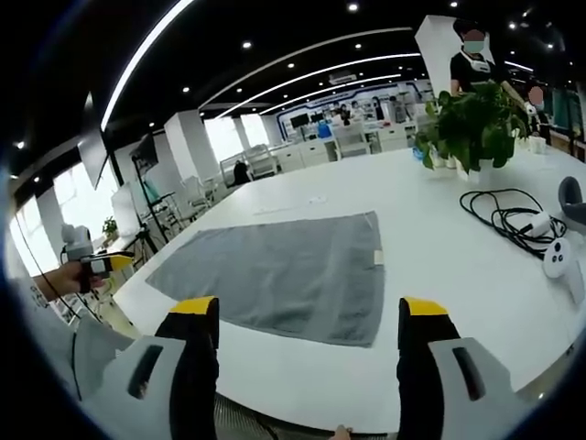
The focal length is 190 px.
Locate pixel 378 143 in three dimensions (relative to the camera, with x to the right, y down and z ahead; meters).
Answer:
(1.081, -1.011, 2.532)

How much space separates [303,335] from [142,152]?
2.286 meters

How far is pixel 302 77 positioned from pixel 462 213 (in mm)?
5648

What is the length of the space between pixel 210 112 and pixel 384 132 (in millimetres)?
5051

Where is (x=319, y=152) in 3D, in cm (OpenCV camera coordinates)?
(22.9, -90.6, 279.3)

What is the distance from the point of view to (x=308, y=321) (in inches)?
9.79

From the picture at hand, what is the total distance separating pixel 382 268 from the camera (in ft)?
0.973

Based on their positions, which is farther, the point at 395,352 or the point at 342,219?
the point at 342,219

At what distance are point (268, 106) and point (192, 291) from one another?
22.266 ft

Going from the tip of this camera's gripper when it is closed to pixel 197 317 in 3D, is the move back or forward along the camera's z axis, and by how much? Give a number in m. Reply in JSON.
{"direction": "back", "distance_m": 0.052}

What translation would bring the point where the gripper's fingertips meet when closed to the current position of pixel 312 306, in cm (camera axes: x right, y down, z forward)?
(0.2, 8.6, 14.4)

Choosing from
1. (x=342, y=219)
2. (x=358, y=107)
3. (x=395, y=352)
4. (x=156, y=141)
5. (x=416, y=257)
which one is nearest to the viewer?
(x=395, y=352)

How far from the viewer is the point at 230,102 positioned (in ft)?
16.267

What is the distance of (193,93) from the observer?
10.875 ft

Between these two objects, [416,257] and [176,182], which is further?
[176,182]

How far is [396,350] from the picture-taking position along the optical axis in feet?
0.544

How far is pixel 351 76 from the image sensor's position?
16.758ft

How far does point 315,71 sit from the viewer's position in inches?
168.08

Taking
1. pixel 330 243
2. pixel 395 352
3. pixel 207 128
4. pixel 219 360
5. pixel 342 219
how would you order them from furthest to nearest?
pixel 207 128 > pixel 342 219 > pixel 330 243 > pixel 219 360 > pixel 395 352

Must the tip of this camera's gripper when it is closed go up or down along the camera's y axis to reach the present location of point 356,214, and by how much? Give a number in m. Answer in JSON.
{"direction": "up", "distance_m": 0.054}

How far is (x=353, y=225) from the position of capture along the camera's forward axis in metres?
0.445

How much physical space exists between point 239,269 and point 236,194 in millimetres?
837

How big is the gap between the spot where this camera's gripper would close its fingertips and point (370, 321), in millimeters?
147

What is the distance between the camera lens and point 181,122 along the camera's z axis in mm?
3632

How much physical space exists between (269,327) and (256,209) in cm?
56.6

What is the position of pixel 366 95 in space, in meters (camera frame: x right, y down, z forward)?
(2.100, -3.927, 5.379)
